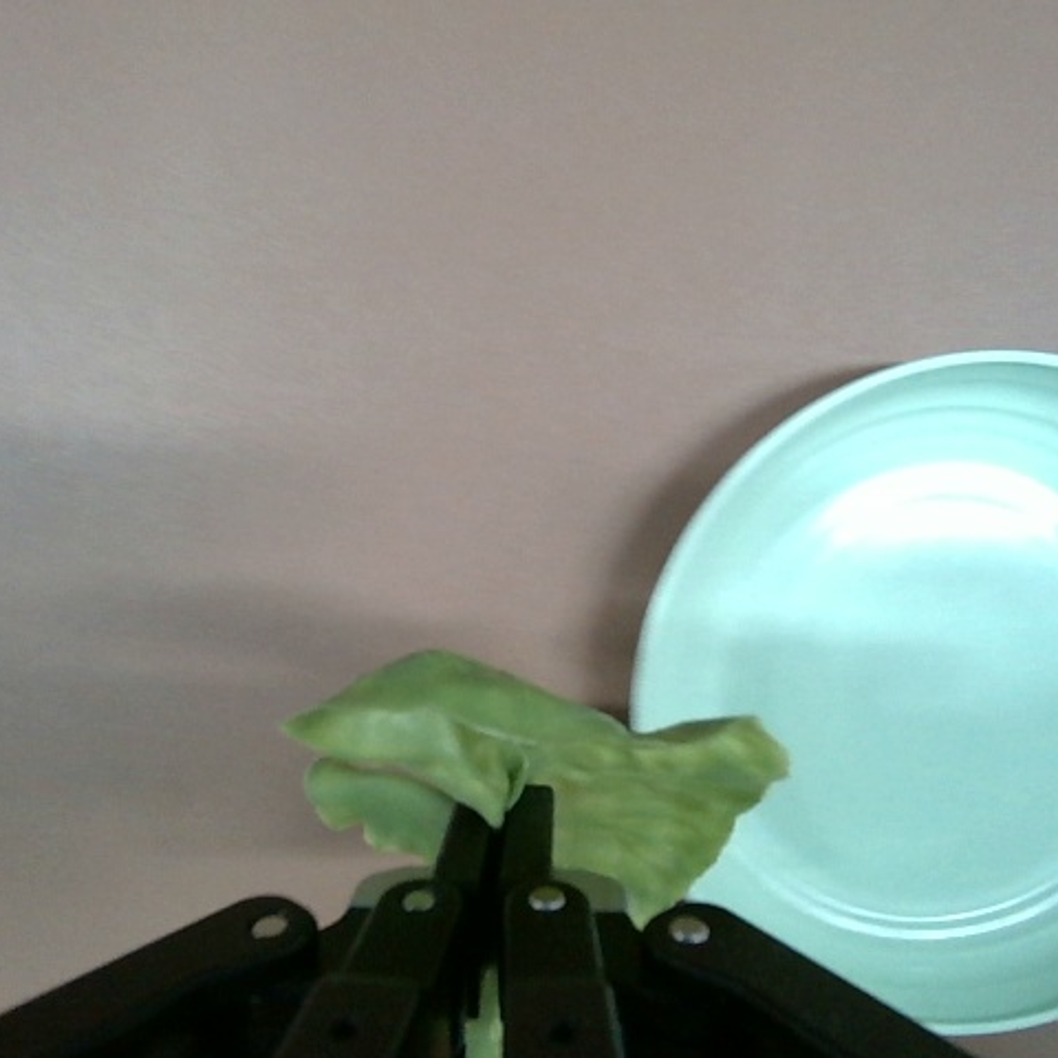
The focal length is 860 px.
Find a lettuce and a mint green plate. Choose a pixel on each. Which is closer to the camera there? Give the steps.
Lettuce: pixel (435, 732), depth ≈ 13.0 cm
Mint green plate: pixel (970, 583), depth ≈ 25.3 cm
Compare the depths: 13.0 < 25.3
Closer to the camera: lettuce
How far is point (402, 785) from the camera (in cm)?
13.5
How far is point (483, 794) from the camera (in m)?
0.13
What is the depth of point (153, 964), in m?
0.10
